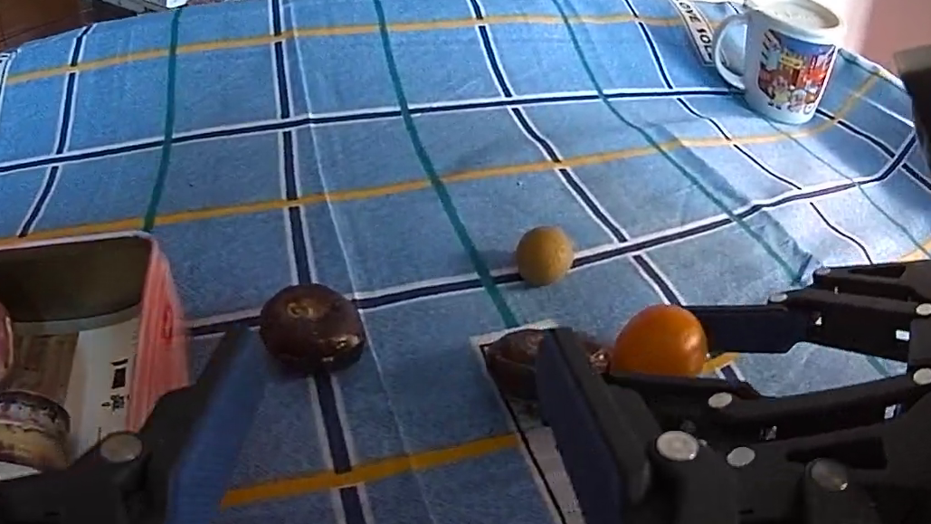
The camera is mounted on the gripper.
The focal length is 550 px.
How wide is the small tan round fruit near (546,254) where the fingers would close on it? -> 2.6 cm
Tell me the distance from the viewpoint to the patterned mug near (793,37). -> 34.7 cm
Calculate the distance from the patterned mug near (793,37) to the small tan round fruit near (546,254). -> 31.7 cm
